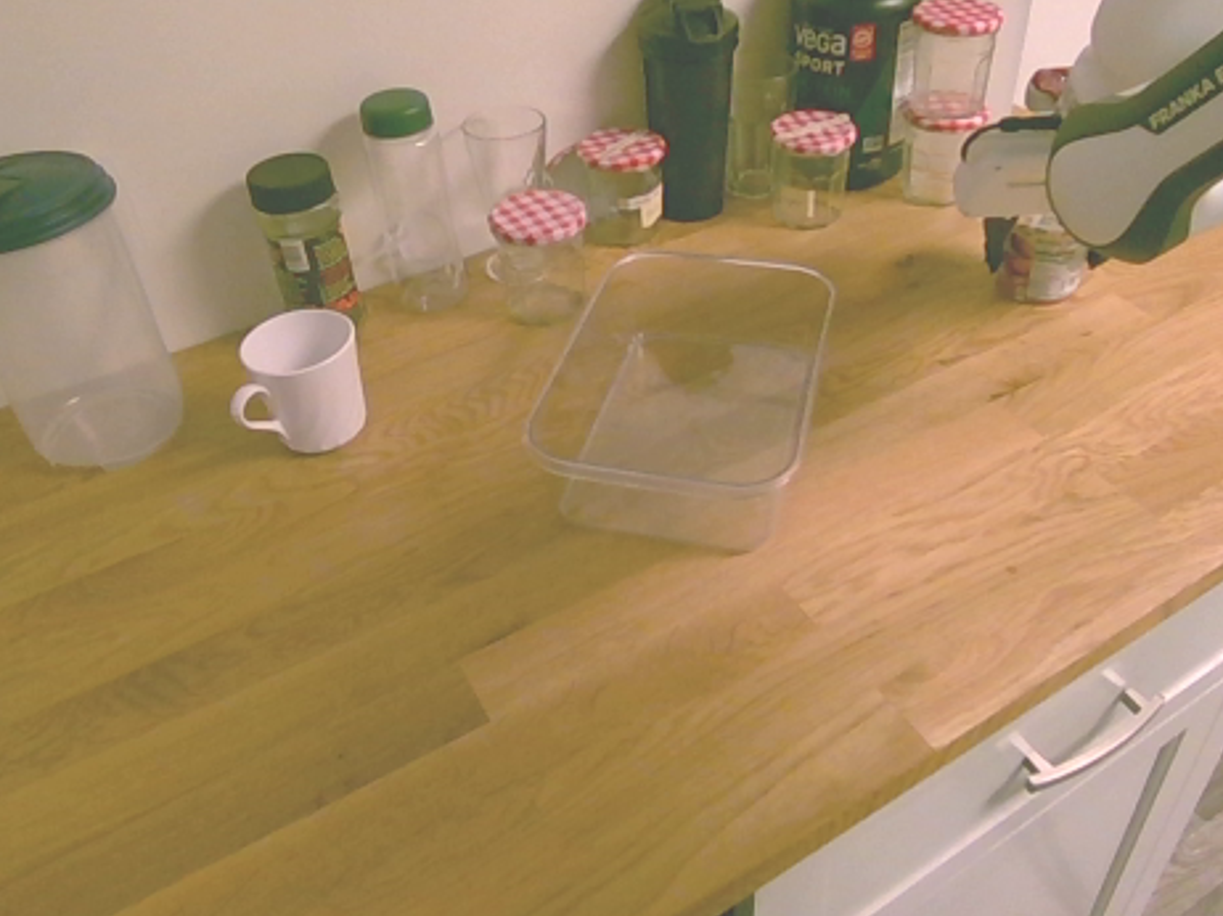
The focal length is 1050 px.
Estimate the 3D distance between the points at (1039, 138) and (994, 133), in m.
0.034
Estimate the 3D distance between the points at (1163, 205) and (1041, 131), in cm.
19.8
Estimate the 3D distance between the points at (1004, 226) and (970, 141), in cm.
10.8
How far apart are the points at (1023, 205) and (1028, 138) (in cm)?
6.3
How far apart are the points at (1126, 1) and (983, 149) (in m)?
0.151
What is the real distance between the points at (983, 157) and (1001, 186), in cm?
3.4
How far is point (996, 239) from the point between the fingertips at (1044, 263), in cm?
8.0
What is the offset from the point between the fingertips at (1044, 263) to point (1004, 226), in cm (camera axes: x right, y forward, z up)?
-5.9, -6.8, 2.3
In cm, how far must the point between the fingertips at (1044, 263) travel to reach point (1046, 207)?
11.3
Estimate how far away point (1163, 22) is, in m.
0.618
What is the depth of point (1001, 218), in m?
0.828
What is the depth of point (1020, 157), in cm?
75.3
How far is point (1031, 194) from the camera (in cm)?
79.0
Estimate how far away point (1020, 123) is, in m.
0.744
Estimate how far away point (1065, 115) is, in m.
0.727
